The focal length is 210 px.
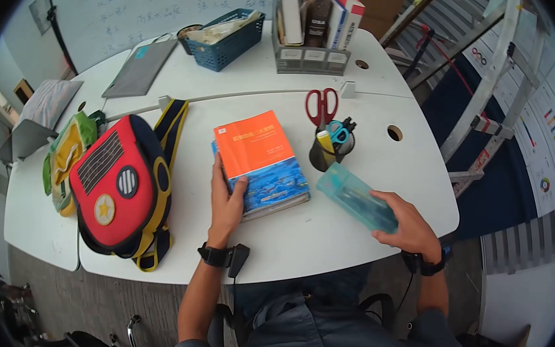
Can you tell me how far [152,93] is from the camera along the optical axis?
0.55 m

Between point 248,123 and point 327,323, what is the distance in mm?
471

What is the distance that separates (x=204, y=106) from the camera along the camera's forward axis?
21.57 inches

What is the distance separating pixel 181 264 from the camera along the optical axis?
0.41 meters

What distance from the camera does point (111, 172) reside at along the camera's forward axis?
0.32 metres

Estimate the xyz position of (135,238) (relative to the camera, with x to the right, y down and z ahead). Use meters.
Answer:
(-0.269, 0.121, 0.304)

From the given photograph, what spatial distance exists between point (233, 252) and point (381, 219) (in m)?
0.30

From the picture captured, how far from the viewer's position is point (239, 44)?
1.911 feet

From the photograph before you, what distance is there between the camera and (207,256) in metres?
0.34

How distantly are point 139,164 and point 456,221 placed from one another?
0.84 metres

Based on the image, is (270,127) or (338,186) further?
(270,127)

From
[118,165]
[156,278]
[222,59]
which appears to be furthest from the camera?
[222,59]

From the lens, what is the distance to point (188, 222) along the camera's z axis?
435mm

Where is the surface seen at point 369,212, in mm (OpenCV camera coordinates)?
(181, 75, 370)

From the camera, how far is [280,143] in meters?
0.44

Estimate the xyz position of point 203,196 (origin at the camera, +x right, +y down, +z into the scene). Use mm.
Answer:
(-175, 54, 461)

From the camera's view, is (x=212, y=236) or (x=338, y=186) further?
(x=338, y=186)

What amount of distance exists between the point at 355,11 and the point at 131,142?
0.63 m

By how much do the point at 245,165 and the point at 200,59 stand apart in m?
0.44

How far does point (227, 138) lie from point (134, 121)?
0.742ft

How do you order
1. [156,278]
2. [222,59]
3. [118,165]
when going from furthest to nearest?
[222,59], [156,278], [118,165]

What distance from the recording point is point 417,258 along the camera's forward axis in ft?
1.01

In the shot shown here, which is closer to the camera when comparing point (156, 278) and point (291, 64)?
point (156, 278)
